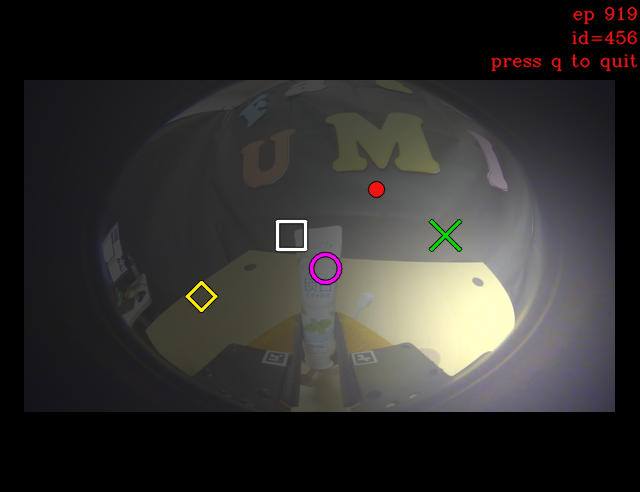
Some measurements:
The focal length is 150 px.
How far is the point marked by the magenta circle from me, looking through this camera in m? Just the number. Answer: 0.114
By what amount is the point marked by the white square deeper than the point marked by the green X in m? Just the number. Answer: 0.258
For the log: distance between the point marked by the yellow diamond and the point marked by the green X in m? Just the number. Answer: 0.918
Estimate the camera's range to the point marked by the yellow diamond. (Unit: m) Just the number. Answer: 0.397
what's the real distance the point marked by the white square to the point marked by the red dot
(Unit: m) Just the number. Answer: 0.407
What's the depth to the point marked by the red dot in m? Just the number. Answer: 0.429
